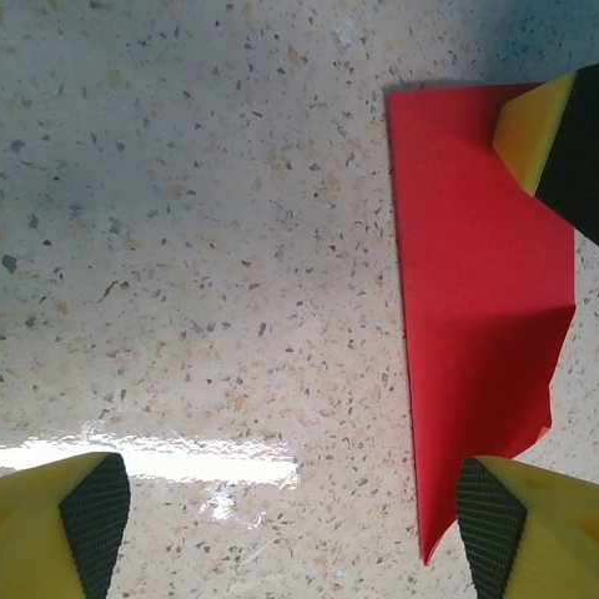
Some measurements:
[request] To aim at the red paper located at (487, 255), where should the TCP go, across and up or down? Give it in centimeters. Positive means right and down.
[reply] (7.8, 0.0)
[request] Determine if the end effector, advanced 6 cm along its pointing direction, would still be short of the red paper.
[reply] Yep
